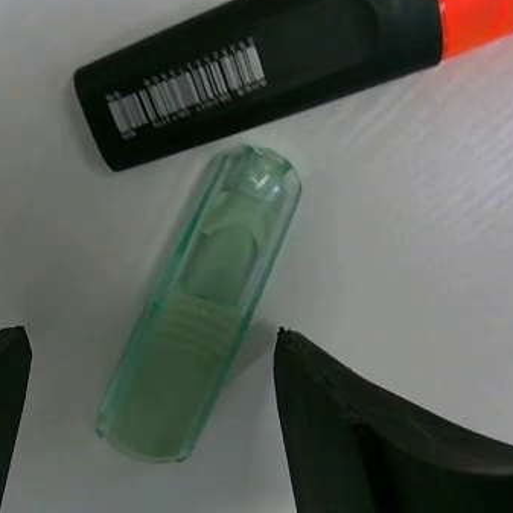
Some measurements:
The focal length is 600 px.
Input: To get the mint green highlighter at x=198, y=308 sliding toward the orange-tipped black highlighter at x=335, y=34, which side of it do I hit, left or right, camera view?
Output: Left
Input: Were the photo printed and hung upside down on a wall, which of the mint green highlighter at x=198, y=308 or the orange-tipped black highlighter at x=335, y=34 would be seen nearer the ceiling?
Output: The mint green highlighter
